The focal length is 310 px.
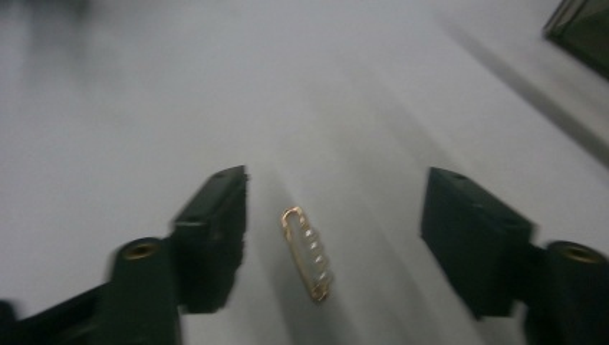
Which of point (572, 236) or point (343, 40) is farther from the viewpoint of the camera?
point (343, 40)

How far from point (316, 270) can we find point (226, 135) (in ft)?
0.266

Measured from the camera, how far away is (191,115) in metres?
0.167

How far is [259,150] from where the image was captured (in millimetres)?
152

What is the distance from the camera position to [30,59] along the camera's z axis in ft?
0.662

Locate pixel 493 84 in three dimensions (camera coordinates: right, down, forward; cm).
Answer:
(10.0, -4.6, 16.3)

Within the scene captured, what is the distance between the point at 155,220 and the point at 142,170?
0.029m

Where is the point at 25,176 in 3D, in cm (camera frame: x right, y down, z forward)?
(-13.9, 0.2, 15.5)

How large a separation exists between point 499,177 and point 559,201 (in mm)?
24

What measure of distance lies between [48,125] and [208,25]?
0.112 meters

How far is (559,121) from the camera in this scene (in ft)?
0.486

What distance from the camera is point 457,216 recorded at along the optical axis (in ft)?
0.252

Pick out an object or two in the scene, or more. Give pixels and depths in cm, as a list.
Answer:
- small gold clip (308,252): 12.5 cm

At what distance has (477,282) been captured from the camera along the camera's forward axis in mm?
69

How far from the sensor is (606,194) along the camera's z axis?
0.420 feet

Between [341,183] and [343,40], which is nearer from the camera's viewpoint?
[341,183]

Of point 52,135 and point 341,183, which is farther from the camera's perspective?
point 52,135

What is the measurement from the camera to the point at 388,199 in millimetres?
134
